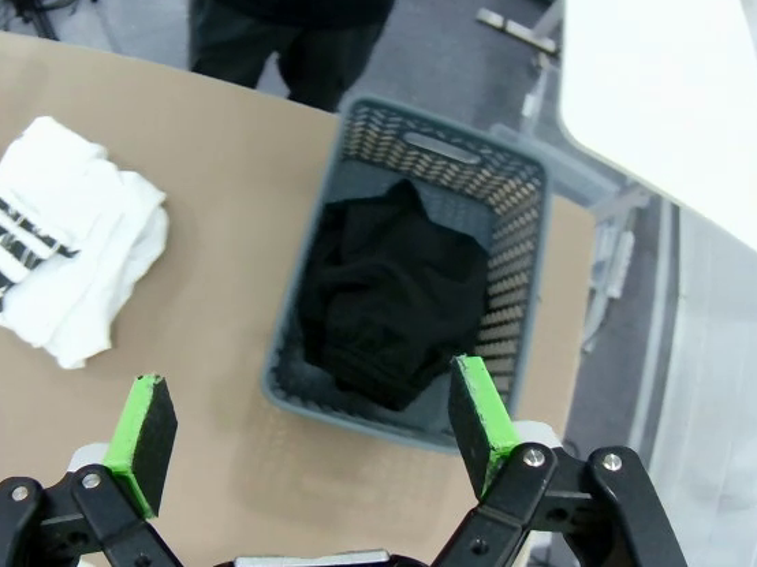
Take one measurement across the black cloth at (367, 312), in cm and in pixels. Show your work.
Actual size ≈ 17.3 cm
Endpoints: (319, 366), (443, 227)
Size in the image = sqrt((443 - 319)^2 + (366 - 227)^2) = 186 px
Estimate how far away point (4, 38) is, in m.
0.57
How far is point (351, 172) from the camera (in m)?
0.57
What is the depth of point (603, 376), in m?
1.47
